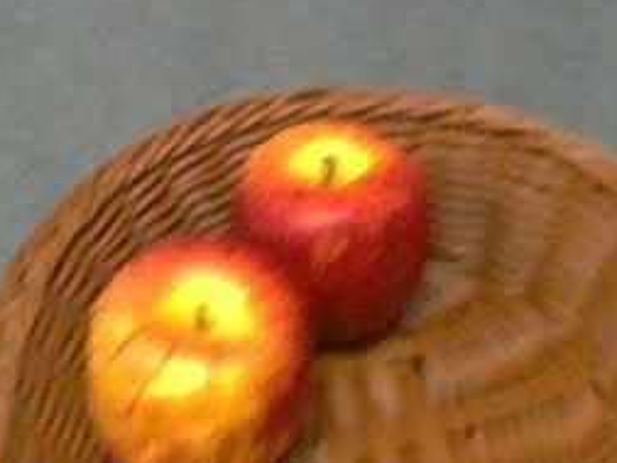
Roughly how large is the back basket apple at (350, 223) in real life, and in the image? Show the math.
True size ≈ 7.1 cm
Endpoints: (282, 133), (409, 301)
Size in the image = √((409 − 282)² + (301 − 133)²) = 211 px
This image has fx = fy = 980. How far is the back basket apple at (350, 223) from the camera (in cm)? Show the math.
Depth = focal length × true size ÷ size in the image = 980 × 7.1 ÷ 211 = 33.0 cm
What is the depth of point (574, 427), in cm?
32.2
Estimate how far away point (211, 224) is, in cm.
36.9
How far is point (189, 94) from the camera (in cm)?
50.3
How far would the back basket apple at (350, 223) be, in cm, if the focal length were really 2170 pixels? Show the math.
Depth = focal length × true size ÷ size in the image = 2170 × 7.1 ÷ 211 = 73.0 cm
